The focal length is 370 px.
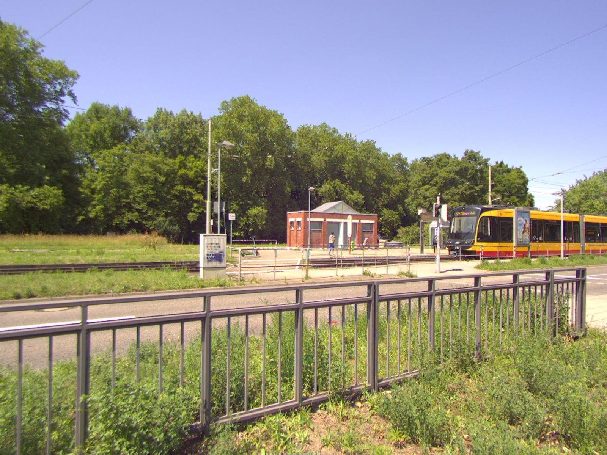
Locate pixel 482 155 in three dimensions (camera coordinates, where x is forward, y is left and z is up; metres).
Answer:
(60.82, -28.83, 11.15)

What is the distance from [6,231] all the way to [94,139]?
109ft

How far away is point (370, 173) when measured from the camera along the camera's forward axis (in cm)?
7243

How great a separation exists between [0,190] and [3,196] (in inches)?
23.4

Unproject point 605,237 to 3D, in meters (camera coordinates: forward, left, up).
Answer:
(31.55, -25.18, -0.78)

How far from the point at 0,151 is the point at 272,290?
38.7 metres

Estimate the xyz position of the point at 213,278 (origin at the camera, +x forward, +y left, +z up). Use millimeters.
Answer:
(11126, 2712, -1467)

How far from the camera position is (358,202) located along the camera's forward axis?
236 feet

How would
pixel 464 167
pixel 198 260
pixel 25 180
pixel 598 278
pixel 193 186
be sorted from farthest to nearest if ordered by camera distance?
1. pixel 464 167
2. pixel 193 186
3. pixel 25 180
4. pixel 598 278
5. pixel 198 260

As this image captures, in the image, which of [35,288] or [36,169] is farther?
[36,169]

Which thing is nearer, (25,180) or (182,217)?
(25,180)

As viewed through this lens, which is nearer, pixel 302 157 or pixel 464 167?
pixel 464 167

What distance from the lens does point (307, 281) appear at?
12348 millimetres

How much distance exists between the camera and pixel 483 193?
60.5 meters

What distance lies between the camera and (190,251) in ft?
71.0

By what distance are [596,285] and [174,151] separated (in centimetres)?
5853

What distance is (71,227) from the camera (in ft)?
134

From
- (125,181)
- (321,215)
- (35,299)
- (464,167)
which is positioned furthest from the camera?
(464,167)

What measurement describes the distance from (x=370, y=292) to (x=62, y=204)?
43.0 metres

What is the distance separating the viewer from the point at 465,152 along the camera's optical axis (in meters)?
61.6

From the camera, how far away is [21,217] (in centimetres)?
3575

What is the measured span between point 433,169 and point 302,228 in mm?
39749

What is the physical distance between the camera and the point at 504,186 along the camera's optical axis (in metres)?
66.6
